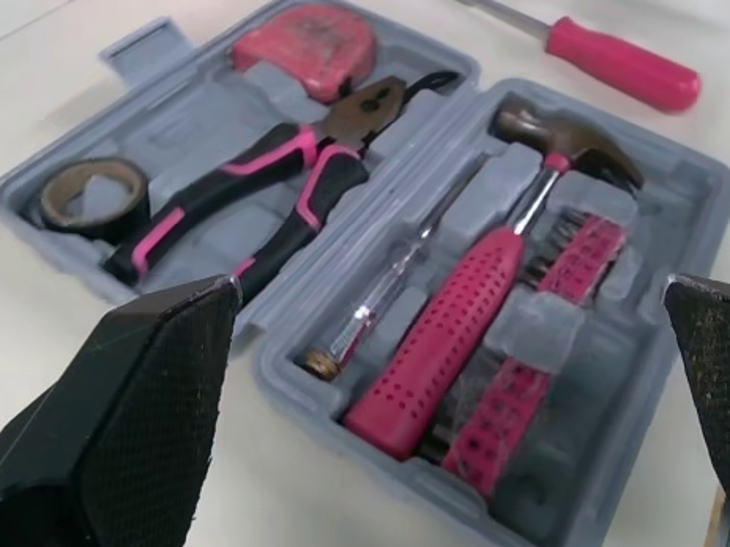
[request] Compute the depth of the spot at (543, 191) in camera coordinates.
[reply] About 10.5 inches.
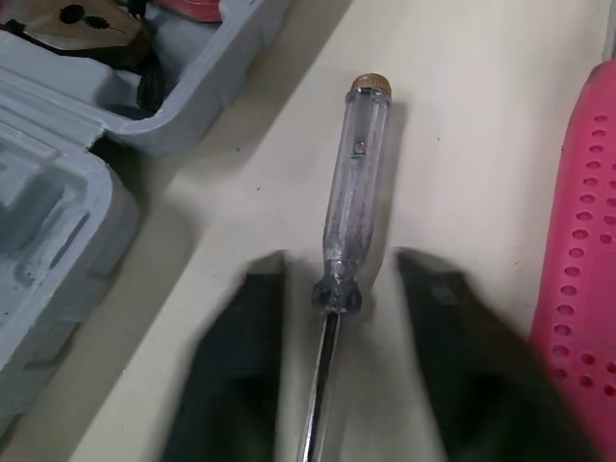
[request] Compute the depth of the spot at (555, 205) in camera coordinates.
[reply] About 3.8 inches.
